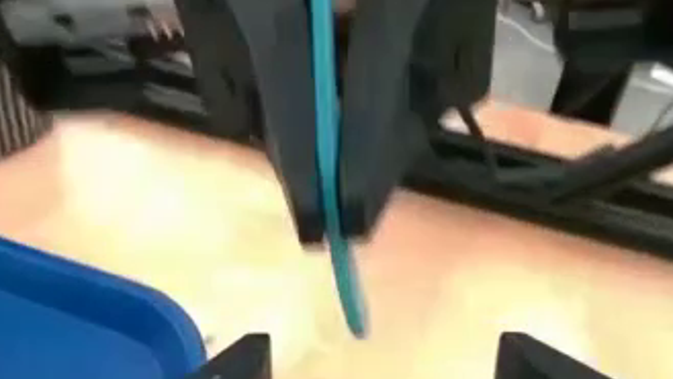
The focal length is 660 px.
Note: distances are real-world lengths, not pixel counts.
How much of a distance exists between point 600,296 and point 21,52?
1.185 feet

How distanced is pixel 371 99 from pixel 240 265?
11.39 inches

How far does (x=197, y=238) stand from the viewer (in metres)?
0.420

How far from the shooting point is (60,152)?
48.3 centimetres

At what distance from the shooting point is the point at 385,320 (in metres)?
0.376

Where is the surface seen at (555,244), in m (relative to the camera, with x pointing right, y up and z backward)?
(0.149, -0.038, -0.455)

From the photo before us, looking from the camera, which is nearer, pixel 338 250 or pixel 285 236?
pixel 338 250

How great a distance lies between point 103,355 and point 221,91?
21.8 centimetres

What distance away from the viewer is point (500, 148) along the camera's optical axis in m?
0.517

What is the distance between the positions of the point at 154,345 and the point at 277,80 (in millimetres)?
239

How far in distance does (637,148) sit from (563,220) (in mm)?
67

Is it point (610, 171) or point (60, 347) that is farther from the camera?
point (610, 171)

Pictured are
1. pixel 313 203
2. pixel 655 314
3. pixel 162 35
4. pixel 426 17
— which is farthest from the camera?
pixel 655 314

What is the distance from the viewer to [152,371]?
0.325m

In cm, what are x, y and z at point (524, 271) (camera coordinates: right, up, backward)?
(12.1, -5.3, -42.8)

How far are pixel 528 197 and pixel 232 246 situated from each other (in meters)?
0.208

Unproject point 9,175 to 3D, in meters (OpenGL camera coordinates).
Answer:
(-0.227, 0.010, -0.455)

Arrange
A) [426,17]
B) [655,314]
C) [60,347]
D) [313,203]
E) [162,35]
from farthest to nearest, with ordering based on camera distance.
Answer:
[655,314]
[60,347]
[162,35]
[426,17]
[313,203]

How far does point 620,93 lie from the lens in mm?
704

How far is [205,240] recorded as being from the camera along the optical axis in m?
0.418

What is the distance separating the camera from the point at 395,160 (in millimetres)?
129

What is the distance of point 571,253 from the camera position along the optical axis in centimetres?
45.0

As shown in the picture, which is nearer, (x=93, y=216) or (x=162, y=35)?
(x=162, y=35)
